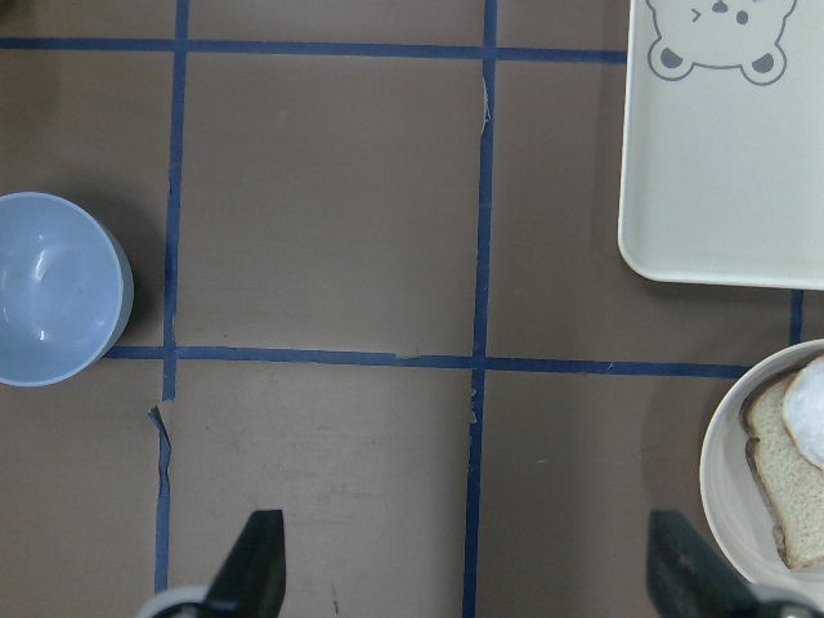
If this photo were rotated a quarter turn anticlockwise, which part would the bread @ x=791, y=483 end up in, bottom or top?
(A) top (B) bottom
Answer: A
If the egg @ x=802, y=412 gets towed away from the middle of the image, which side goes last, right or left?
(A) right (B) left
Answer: B
